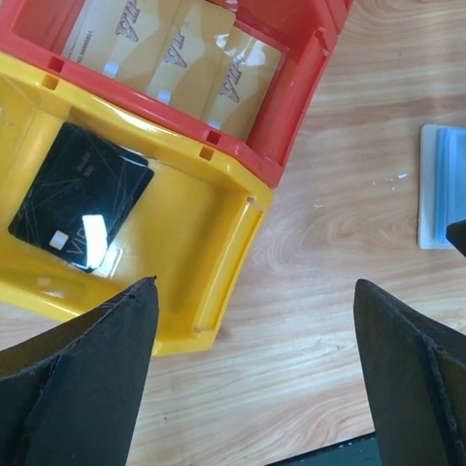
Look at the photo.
In the frame, the black card relative to the red bin @ <298, 24> is on the left.
Vertical direction in the photo, the red bin @ <298, 24> to the black card: down.
